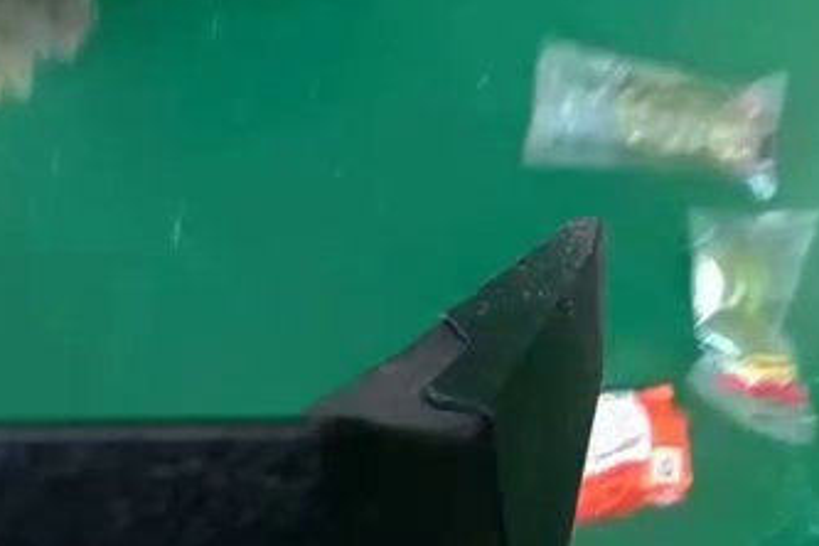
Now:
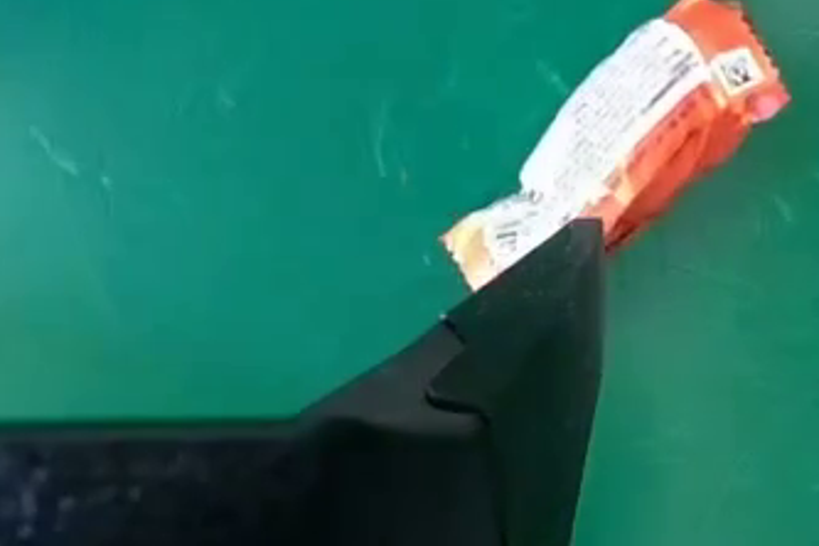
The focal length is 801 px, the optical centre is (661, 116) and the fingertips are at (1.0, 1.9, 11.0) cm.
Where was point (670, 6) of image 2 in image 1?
[645, 387]
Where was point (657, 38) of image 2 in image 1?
[626, 409]
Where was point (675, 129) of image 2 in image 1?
[605, 480]
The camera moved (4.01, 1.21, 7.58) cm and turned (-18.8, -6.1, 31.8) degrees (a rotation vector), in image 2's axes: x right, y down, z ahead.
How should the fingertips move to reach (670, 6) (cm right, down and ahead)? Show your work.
In image 1: (645, 387)
Lens distortion: small
Without the rotation = (645, 387) rotated by (18.8, 6.1, -31.8) degrees = (796, 75)
Shift in x = 796 − 670 = 126 px
Pixels from centre = 796 − 661 = 135 px
Depth = (focal length × move right − pixels from centre × move ahead) ÷ shift = (801 × 4.01 − 135 × 7.58) ÷ 126 = (3212.01 − 1023.3) ÷ 126 = 2188.71 ÷ 126 = 17.4 cm
Right of the camera = (x − centre x) × depth ÷ focal length = (670 − 661) × 17.4 ÷ 801 = 0.2 cm
Down from the camera = (y − centre y) × depth ÷ focal length = (6 − 116) × 17.4 ÷ 801 = -2.4 cm
From the fingertips = (right, down, depth) − fingertips = (0.2, -2.4, 17.4) − (1.0, 1.9, 11.0) = (-0.8, -4.3, 6.4) cm
Is that point where the fingertips would close? no
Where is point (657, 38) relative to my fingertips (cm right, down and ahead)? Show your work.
In image 1: (626, 409)
Lens distortion: small
Without the rotation = (626, 409) rotated by (18.8, 6.1, -31.8) degrees = (790, 101)
Shift in x = 790 − 657 = 133 px
Pixels from centre = 790 − 661 = 129 px
Depth = (focal length × move right − pixels from centre × move ahead) ÷ shift = (801 × 4.01 − 129 × 7.58) ÷ 133 = (3212.01 − 977.82) ÷ 133 = 2234.19 ÷ 133 = 16.8 cm
Right of the camera = (x − centre x) × depth ÷ focal length = (657 − 661) × 16.8 ÷ 801 = -0.1 cm
Down from the camera = (y − centre y) × depth ÷ focal length = (38 − 116) × 16.8 ÷ 801 = -1.6 cm
From the fingertips = (right, down, depth) − fingertips = (-0.1, -1.6, 16.8) − (1.0, 1.9, 11.0) = (-1.1, -3.5, 5.8) cm
Is that point where the fingertips would close? no
